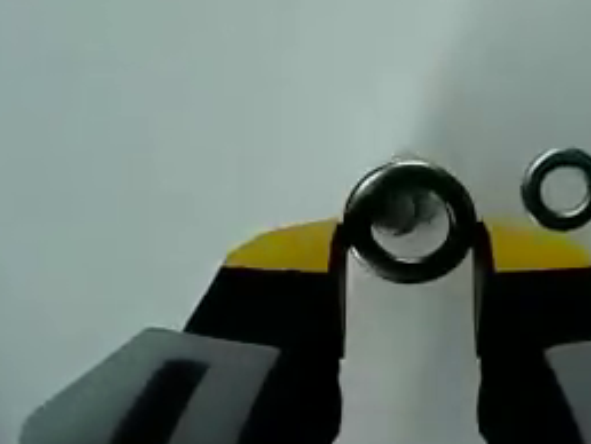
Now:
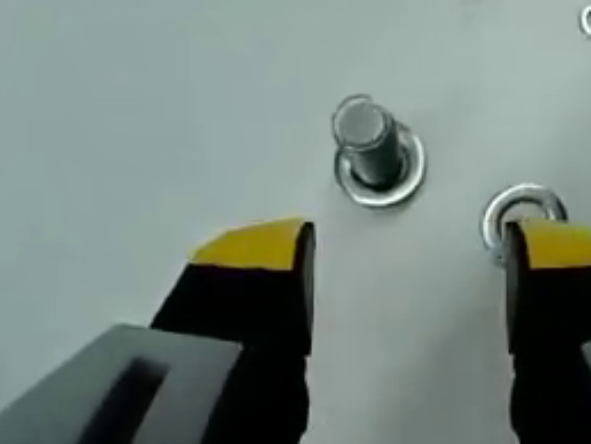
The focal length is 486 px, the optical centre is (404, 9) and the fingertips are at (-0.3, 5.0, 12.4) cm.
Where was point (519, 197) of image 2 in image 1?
[551, 163]
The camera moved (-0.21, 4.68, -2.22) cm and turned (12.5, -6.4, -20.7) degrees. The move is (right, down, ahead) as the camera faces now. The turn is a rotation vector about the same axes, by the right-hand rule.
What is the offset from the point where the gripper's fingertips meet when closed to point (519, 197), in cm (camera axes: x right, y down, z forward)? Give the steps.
Same point in image 1: (551, 163)
Lens distortion: significant, but it mostly cancels in the depth
Without the rotation = (551, 163) rotated by (-12.5, 6.4, 20.7) degrees = (536, 359)
Shift in y = 359 − 197 = 162 px
Pixels from centre = 359 − 9 = 350 px
Depth = (focal length × move down − pixels from centre × move ahead) ÷ shift = (486 × 4.68 − 350 × (-2.22)) ÷ 162 = (2274.48 − (-777)) ÷ 162 = 3051.48 ÷ 162 = 18.8 cm
Right of the camera ≈ 4.8 cm
Down from the camera ≈ 7.8 cm
From the fingertips = (right, down, depth) − fingertips = (4.8, 7.8, 18.8) − (-0.3, 5.0, 12.4) = (5.1, 2.8, 6.4) cm
Is that point where the fingertips would close? no
